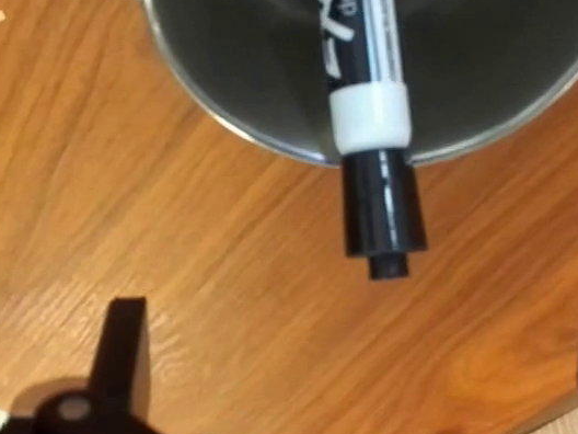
1. Guess how far the spot at pixel <178, 135> is from the lens. Give it in cm.
About 27.3 cm from the camera.
2. Guess how far the spot at pixel <540, 306> is from the lens. Give it in cm.
About 31.4 cm from the camera.
3. Guess how far the spot at pixel <164, 328> is from the lens. Give it in cm.
About 33.3 cm from the camera.
4. Guess how far the spot at pixel <76, 192> is from the lens. Give it in cm.
About 29.0 cm from the camera.
5. Guess how far the spot at pixel <42, 197> is from the lens. Give it in cm.
About 29.2 cm from the camera.
6. Guess how far the spot at pixel <510, 169> is from the lens. Give it in cm.
About 27.6 cm from the camera.
